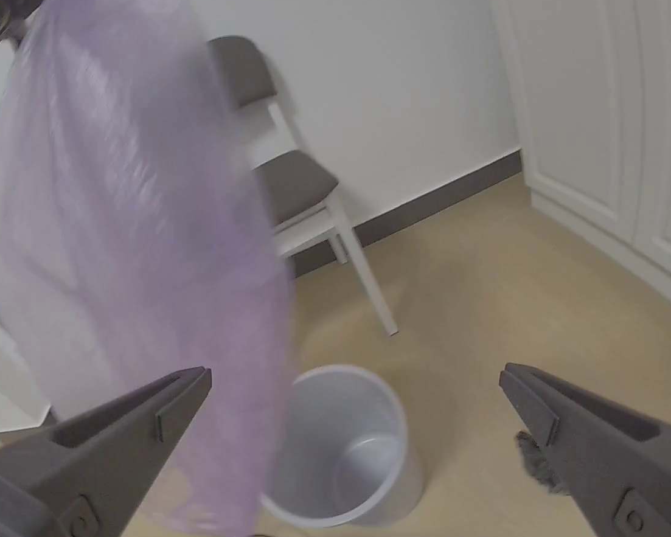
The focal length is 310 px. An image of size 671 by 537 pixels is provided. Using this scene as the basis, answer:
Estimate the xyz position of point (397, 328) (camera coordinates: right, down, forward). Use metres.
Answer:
(0.155, 0.152, 0.791)

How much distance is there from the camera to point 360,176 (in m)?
0.966

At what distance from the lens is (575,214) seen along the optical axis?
27.40 inches

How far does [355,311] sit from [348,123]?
1.796 feet

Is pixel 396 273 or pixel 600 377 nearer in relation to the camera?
pixel 600 377

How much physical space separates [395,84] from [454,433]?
89.8cm

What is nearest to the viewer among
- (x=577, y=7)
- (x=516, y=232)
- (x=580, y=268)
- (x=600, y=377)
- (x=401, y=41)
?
(x=577, y=7)

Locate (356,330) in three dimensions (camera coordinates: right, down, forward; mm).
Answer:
(56, 165, 841)

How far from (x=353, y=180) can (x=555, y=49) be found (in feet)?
2.189

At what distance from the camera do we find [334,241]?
103.5 cm

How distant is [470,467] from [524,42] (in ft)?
2.895

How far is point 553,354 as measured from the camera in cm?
55.7

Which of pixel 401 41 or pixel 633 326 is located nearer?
pixel 633 326

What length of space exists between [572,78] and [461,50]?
439 mm

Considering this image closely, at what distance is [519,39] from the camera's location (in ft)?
1.746

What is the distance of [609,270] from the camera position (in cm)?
61.0

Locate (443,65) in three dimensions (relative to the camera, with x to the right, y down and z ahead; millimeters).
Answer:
(331, -609, 800)

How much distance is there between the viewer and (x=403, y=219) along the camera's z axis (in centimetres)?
107.6

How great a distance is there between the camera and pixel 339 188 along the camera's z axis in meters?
0.976

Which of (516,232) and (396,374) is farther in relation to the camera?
(516,232)

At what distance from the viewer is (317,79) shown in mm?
778

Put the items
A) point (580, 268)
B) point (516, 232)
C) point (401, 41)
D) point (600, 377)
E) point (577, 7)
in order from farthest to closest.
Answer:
1. point (516, 232)
2. point (401, 41)
3. point (580, 268)
4. point (600, 377)
5. point (577, 7)

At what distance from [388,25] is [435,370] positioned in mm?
909
